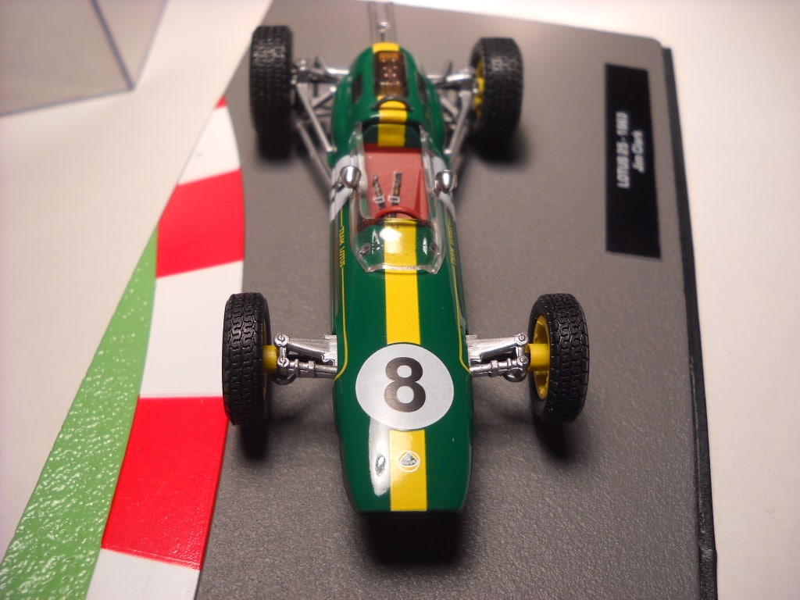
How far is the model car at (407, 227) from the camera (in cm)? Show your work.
Edges: (384, 3), (384, 511)
Actual span ≈ 6.1 cm
Span in pixels = 511 - 3 = 508 px
Focal length ≈ 950 px
Distance = focal length · actual span / span in pixels = 950 · 6.1 / 508 = 11.4 cm
